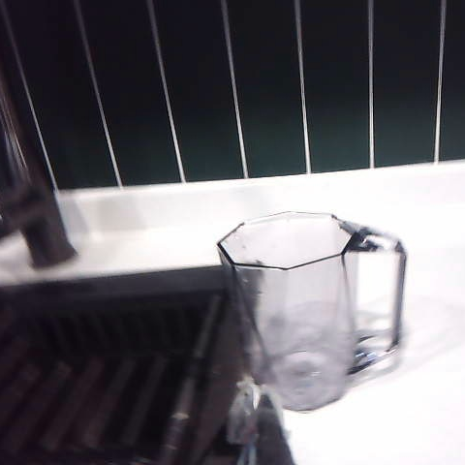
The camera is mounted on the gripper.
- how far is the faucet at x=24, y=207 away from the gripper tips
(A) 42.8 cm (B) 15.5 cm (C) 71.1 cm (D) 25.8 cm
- A
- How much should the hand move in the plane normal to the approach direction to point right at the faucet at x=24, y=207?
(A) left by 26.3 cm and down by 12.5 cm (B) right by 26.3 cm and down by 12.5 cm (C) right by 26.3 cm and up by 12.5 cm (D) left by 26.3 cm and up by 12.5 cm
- A
